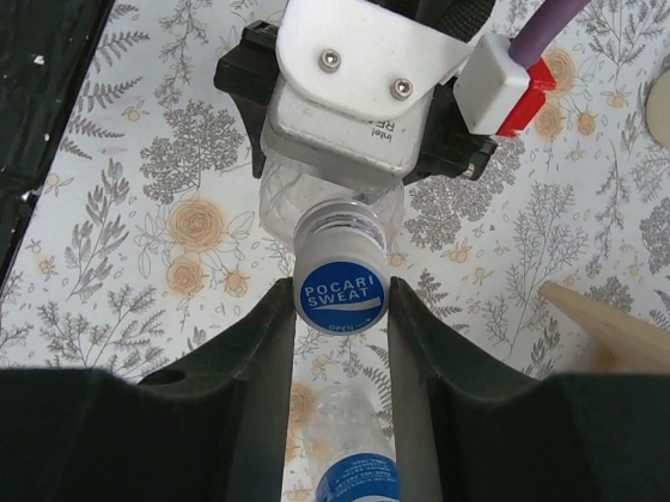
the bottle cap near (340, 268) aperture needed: 0.026 m
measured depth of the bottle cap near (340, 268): 0.128 m
